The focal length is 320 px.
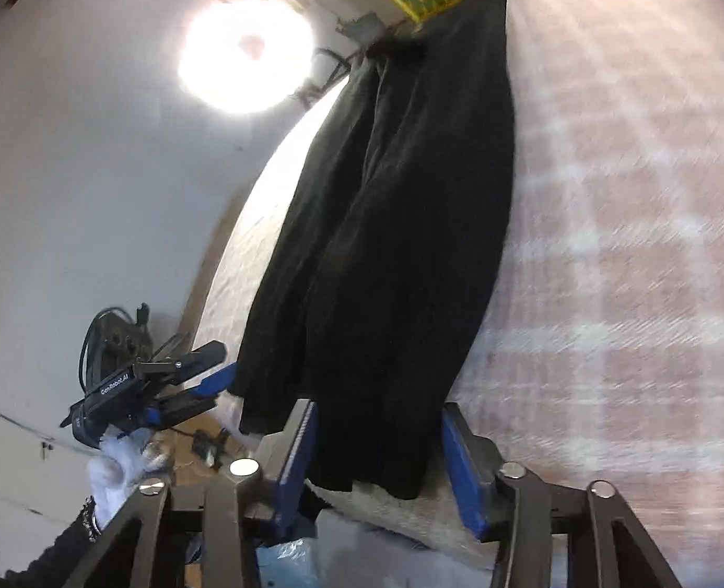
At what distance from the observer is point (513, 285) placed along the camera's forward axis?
13.2 cm

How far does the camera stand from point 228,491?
0.063 metres

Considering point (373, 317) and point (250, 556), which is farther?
point (373, 317)

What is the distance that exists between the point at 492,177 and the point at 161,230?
9.011ft

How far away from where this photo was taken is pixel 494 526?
2.28 inches

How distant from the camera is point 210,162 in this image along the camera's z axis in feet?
7.256

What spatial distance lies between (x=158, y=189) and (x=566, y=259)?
110.91 inches

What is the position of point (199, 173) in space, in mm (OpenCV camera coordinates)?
(-1336, -1017, 2318)

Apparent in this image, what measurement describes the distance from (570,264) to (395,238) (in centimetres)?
7.8

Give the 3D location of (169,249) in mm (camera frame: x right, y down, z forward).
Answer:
(-1576, -389, 2327)

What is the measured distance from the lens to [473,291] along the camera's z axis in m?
0.133

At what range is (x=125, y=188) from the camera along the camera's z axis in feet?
6.512

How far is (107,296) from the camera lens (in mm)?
2015

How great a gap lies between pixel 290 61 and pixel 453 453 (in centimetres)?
84.9

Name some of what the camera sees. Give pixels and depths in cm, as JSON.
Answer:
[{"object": "black garment", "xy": [389, 232], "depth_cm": 14.9}]

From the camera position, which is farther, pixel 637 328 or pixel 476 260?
pixel 476 260

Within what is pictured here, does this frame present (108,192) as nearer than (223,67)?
No

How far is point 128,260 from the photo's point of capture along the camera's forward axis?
2115mm
